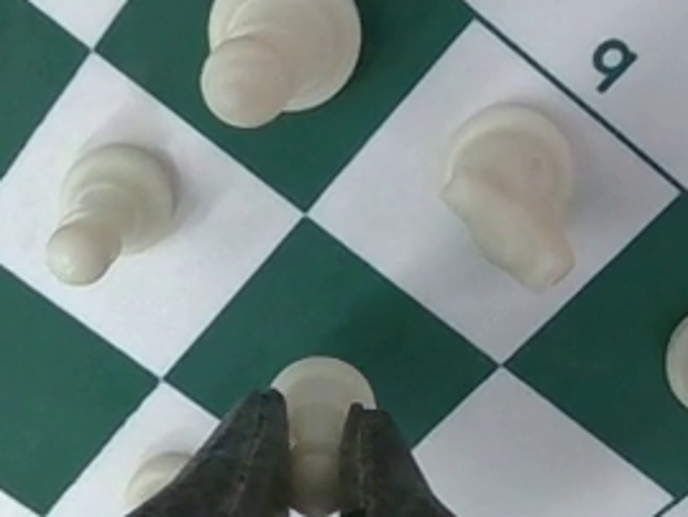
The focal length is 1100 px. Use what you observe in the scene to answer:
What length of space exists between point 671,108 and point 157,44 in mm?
70

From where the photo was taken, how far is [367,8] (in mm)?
146

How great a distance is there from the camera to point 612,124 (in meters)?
0.148

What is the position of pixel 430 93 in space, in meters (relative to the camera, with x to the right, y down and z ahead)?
(0.012, -0.022, 0.149)

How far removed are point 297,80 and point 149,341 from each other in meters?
0.053

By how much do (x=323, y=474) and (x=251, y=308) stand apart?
30 millimetres

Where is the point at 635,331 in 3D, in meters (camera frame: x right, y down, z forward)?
(0.043, 0.011, 0.160)

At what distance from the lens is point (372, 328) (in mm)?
164

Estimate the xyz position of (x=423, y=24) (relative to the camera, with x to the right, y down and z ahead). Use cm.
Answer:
(1.0, -3.1, 14.5)

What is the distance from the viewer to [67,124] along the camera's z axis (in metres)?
0.157

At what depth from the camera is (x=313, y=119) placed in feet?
0.500

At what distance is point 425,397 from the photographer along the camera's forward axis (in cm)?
16.8

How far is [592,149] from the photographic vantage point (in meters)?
0.149

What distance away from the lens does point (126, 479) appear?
7.13 inches

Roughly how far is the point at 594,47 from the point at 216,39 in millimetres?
49

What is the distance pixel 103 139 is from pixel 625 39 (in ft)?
0.240

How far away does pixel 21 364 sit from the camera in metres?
0.174

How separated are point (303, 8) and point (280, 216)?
3.3cm
